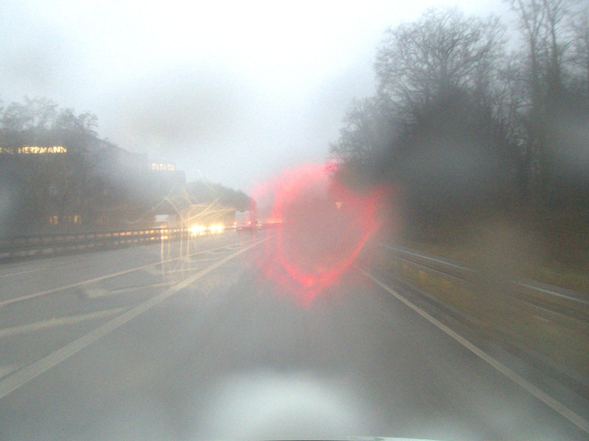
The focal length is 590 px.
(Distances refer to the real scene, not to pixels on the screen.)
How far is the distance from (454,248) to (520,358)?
70.2ft

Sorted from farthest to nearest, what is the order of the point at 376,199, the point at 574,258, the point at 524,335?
1. the point at 376,199
2. the point at 574,258
3. the point at 524,335

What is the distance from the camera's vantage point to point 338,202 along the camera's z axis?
4816 centimetres

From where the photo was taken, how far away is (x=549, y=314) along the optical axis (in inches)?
259

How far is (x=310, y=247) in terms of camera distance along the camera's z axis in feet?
88.6

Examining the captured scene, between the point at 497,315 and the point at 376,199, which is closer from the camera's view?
the point at 497,315

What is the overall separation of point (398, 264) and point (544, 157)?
29.1m

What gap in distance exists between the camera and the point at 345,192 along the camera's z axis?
4809 cm

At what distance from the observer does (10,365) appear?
6.49m

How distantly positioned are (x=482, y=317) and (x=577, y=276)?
27.3 ft

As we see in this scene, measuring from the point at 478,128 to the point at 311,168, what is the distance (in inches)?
527

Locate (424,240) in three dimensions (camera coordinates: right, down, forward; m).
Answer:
(7.34, 1.09, 33.41)

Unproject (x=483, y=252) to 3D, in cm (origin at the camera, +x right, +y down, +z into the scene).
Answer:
(755, 123, 2363)

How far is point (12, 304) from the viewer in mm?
11441

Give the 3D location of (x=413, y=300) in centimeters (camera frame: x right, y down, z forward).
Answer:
(225, 143, 1112)

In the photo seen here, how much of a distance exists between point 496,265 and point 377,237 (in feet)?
97.4

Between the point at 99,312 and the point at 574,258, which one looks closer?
the point at 99,312

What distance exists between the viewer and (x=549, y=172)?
44.0 metres

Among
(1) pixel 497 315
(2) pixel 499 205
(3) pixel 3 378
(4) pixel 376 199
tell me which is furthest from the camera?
(4) pixel 376 199

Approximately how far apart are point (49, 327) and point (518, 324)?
685 cm

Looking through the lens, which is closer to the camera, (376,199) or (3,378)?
(3,378)

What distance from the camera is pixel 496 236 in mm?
26070

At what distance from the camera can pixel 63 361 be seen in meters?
6.82
